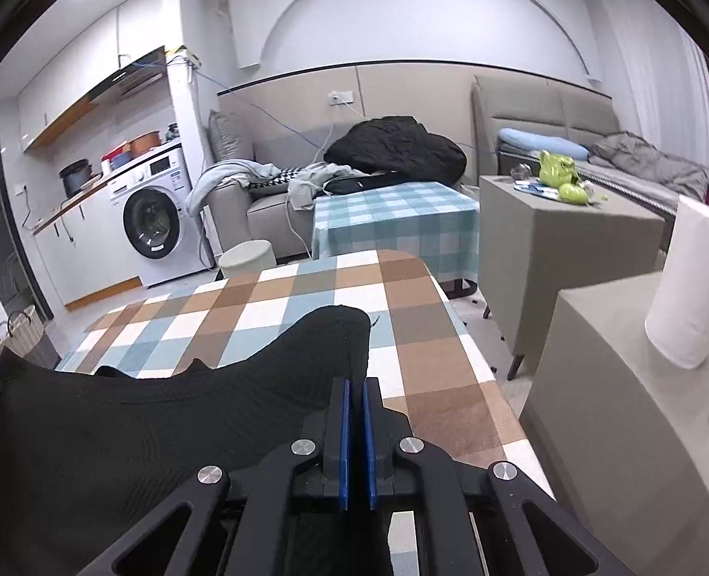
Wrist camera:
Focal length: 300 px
Q: Tell me if the spot at pixel (547,120) is nearer to the camera than 450 centimetres. (Y/N)
A: Y.
Q: Estimate depth: the spot at pixel (297,123). Round it. Say it as you would aloud.
A: Two hundred twenty-five centimetres.
Q: What's the z-distance of the spot at pixel (322,113) from the camera? Round it. Say it as you would aloud.
A: Two hundred twenty-five centimetres.
